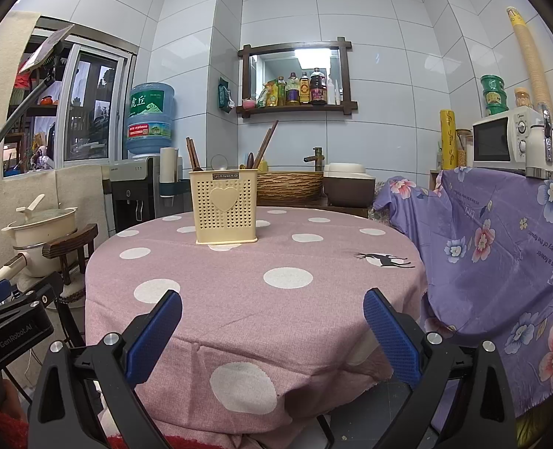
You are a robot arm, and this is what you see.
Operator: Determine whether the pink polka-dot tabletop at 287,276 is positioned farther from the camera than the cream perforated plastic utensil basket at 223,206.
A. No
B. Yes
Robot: A
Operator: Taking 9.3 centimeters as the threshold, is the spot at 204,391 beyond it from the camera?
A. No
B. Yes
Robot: B
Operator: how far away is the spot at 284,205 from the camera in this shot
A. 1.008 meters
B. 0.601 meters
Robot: A
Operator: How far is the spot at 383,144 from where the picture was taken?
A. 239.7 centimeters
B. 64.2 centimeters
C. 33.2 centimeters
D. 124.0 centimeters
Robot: D
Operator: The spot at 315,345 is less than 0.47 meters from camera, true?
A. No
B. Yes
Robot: B
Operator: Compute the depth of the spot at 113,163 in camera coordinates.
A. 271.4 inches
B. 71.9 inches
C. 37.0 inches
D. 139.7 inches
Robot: C
